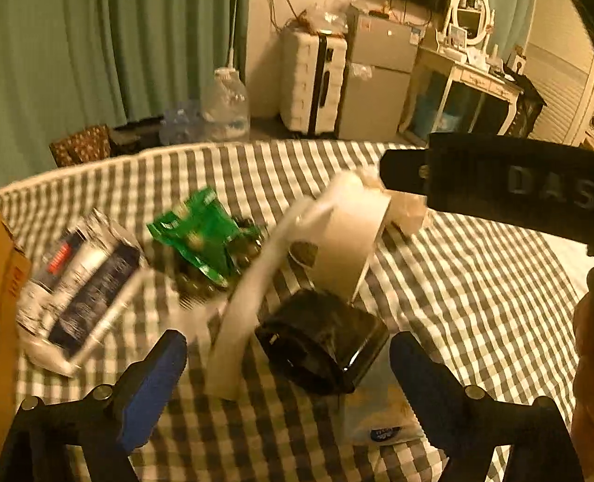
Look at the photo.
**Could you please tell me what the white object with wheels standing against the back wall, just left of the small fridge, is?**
A white suitcase

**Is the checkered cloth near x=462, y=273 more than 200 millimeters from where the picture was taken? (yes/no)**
Yes

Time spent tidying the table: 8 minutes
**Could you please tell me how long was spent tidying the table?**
8 minutes

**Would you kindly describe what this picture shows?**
A gripper reaches over a checkered tablecloth holding a green packet, a roll of pale tape, a shiny black item and other packs, with curtains and furniture in the background.

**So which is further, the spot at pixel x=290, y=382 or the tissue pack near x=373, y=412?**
spot at pixel x=290, y=382

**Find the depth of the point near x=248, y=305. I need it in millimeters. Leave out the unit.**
197

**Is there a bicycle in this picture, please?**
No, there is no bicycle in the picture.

